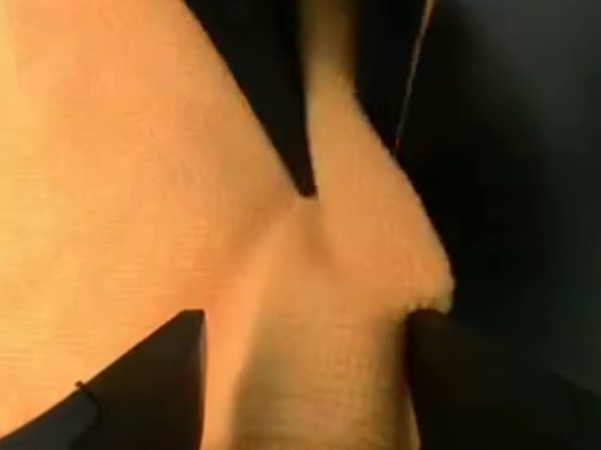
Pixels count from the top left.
**Say which is more distant from the camera: pixel (200, 252) or the orange towel seen at (341, 360).**
Pixel (200, 252)

**Quick one: depth of pixel (107, 385) in cm?**
7.3 cm

**Give me the depth of pixel (76, 252). In cm, please.**
16.3 cm

**is pixel (327, 252) closer than 16 cm to the camera**
Yes

**How far away from the viewer does pixel (128, 389) sit in cm?**
7.2 cm

